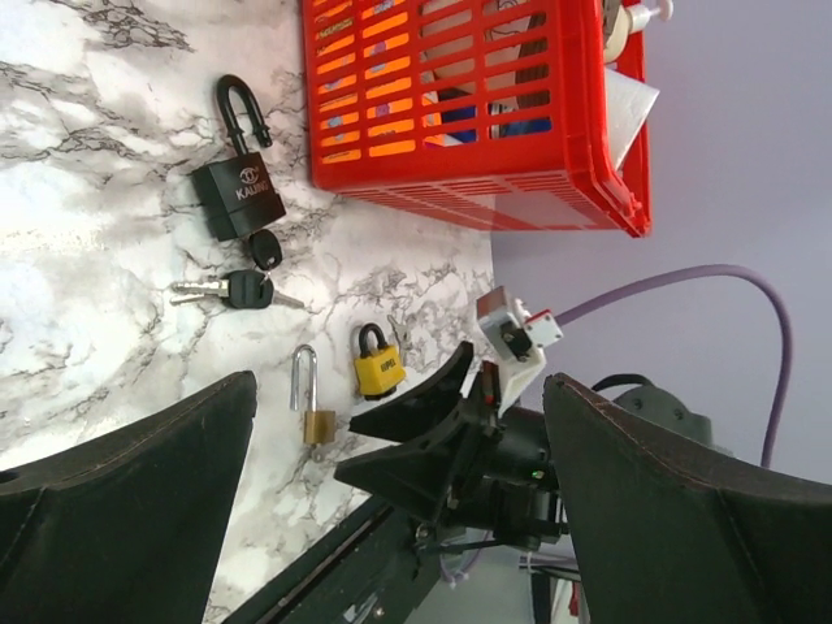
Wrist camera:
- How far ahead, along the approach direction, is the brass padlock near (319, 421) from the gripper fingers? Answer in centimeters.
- The brass padlock near (319, 421) lies ahead of the gripper tips, along the gripper axis, by 12.2 cm.
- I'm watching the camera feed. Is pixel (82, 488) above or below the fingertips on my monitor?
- In the image, pixel (82, 488) is below the fingertips.
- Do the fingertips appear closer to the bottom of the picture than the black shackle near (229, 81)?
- Yes.
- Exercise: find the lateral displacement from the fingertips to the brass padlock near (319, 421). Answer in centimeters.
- To be in line with the brass padlock near (319, 421), the fingertips should slide 7.6 cm to the left.
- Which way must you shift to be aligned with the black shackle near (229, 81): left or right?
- Measured against the claw, the black shackle near (229, 81) lies left.
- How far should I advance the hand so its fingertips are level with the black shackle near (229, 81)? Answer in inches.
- Projected onto the approach axis, the distance from the fingertips to the black shackle near (229, 81) comes to 10.4 in.
